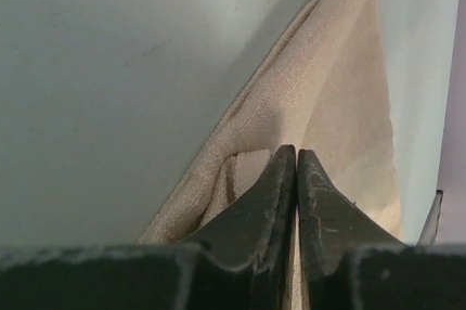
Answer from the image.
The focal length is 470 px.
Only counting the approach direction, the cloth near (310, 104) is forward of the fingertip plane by 1.1 inches.
